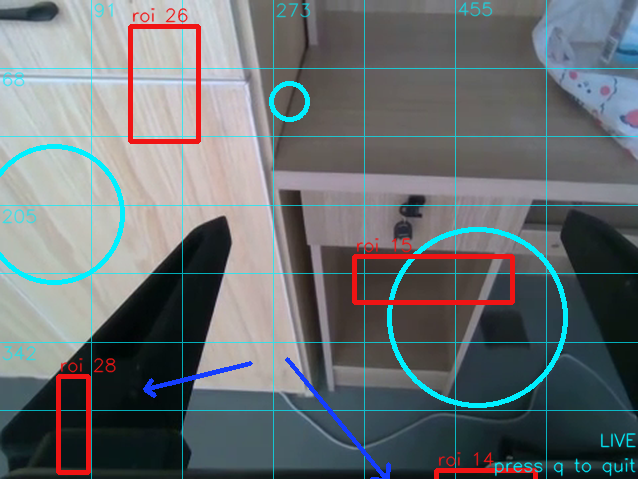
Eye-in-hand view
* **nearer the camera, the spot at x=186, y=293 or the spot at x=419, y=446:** The spot at x=186, y=293
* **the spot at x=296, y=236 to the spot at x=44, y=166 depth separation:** 121 millimeters
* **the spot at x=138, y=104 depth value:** 464 millimeters
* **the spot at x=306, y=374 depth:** 923 millimeters
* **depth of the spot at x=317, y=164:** 522 millimeters
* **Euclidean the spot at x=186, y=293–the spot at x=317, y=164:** 431 millimeters
